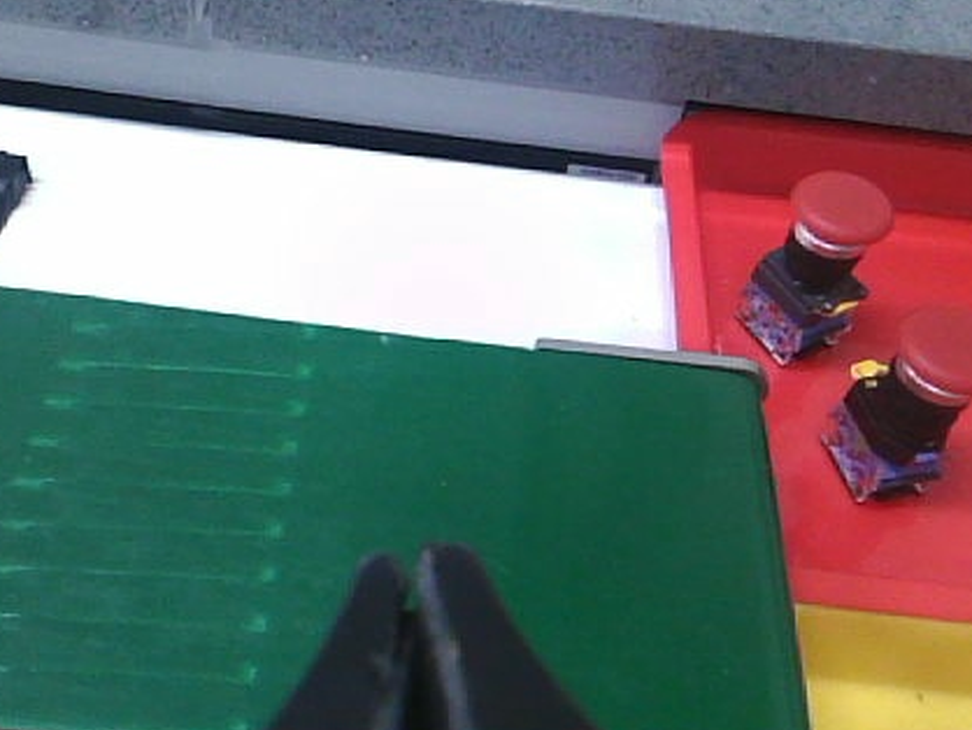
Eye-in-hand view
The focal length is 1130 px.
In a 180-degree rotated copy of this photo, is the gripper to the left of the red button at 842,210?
no

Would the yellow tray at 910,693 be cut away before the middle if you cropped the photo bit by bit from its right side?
yes

